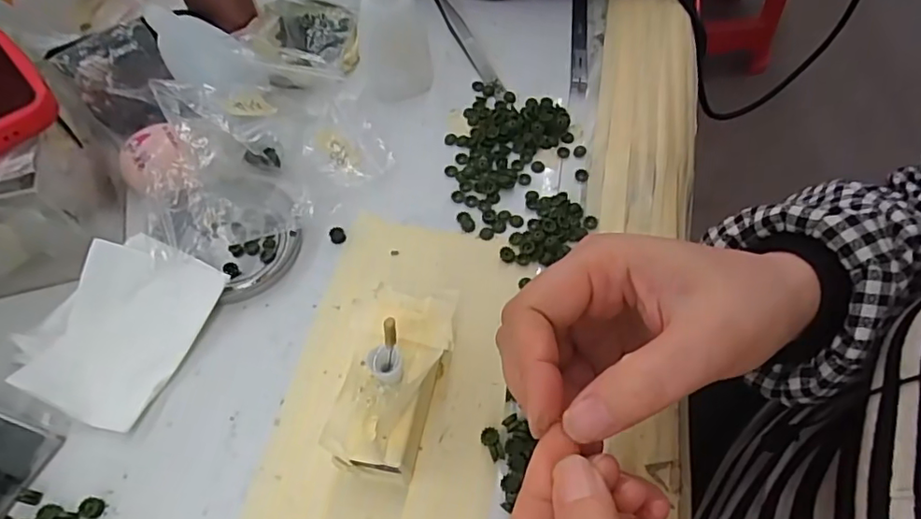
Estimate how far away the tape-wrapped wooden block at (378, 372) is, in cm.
26.2
